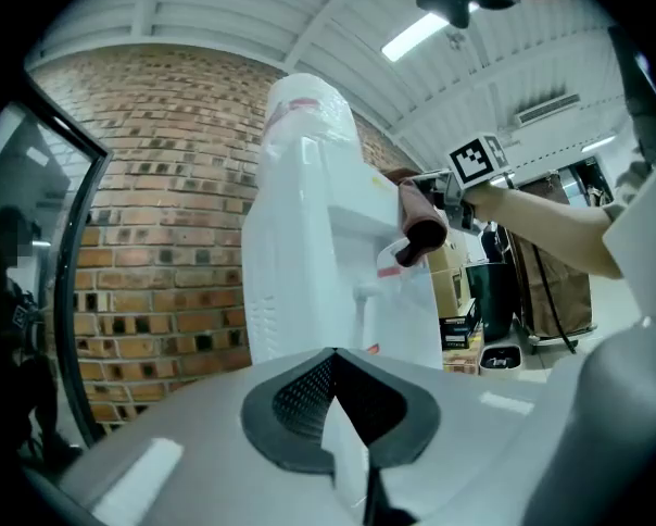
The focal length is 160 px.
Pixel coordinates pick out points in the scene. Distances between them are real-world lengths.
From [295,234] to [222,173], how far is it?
1.886 feet

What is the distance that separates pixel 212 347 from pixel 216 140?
0.735 m

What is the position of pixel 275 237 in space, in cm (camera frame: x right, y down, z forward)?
(-6.1, -3.0, 18.5)

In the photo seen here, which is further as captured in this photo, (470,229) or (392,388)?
(470,229)

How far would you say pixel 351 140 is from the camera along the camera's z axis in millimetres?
312

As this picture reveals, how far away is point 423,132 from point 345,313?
308.5 centimetres

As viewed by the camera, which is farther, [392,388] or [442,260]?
[442,260]

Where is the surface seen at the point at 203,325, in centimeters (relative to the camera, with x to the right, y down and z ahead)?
(-34.0, 16.8, 37.0)

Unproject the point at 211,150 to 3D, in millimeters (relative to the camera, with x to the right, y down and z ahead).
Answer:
(-439, -425, 475)

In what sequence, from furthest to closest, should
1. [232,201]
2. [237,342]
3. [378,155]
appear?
[378,155], [232,201], [237,342]

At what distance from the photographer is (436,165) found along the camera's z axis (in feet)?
8.632

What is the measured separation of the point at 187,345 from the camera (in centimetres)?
33.0

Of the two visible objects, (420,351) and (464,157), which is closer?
(464,157)

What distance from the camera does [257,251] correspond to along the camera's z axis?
246mm

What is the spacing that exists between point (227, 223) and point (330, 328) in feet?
1.675

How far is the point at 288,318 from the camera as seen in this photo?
0.154 metres

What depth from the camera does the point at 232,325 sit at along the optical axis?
41.7 cm

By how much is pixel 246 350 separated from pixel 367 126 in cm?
212.1

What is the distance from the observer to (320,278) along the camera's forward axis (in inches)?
5.15

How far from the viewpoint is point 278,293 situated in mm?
173

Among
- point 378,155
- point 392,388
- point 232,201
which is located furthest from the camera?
point 378,155

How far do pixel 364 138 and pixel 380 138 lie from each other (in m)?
0.489

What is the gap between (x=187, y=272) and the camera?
0.376 m
